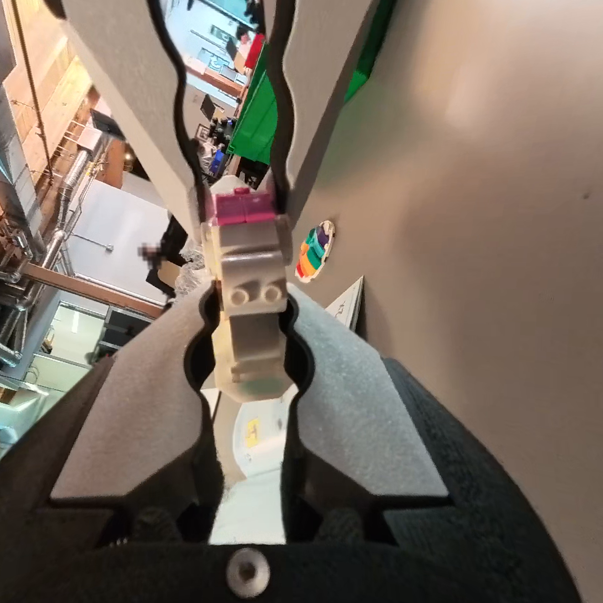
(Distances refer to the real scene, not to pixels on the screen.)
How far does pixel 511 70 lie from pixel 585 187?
0.334ft

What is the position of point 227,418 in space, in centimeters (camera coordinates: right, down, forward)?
(-9.8, 14.8, 44.4)

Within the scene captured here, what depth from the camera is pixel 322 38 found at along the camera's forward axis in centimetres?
9.2

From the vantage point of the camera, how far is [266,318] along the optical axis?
113mm

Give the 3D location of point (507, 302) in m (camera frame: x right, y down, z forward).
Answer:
(0.081, 0.002, 0.164)

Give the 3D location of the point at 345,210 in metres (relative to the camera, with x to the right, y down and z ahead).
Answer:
(0.035, -0.082, 0.352)

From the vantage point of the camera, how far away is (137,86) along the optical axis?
8.6 centimetres

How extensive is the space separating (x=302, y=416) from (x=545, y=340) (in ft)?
0.356

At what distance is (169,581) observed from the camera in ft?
0.147

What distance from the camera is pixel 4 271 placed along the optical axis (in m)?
4.141

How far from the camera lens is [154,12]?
83 mm

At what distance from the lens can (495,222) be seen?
187 millimetres

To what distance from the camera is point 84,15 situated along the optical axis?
77mm

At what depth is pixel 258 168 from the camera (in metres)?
4.585
